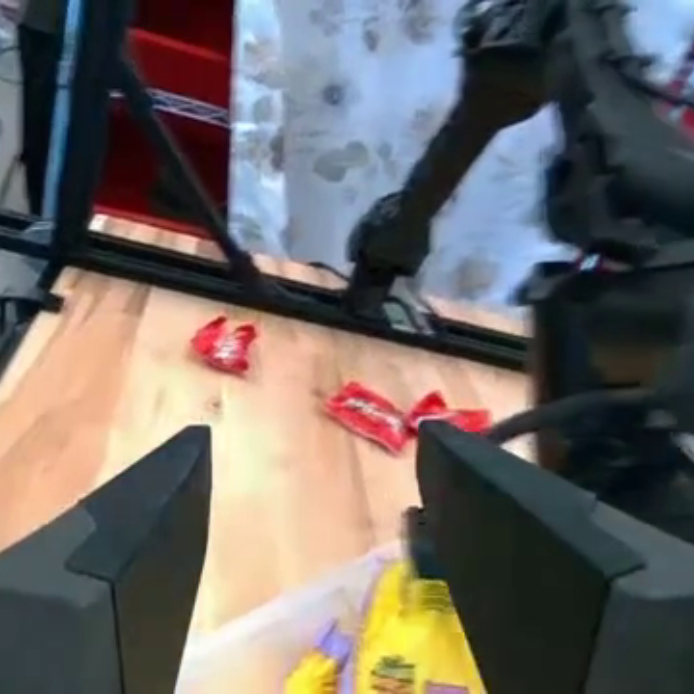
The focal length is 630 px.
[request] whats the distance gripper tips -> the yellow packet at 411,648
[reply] Around 0.271 m.
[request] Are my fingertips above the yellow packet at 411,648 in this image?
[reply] Yes.
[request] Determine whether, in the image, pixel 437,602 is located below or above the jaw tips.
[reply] Below.
